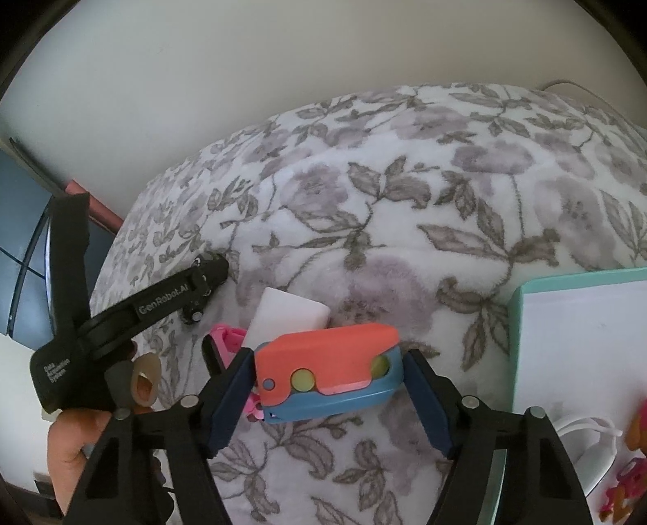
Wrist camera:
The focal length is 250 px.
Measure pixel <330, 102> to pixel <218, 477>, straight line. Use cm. 43
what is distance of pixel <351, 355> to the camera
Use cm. 11
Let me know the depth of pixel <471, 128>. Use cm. 17
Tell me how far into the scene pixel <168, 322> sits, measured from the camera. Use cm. 23
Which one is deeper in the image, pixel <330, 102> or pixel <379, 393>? pixel <330, 102>
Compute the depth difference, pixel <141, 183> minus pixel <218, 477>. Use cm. 60
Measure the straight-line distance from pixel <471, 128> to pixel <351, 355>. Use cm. 21
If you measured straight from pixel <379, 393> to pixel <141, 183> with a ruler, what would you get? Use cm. 101
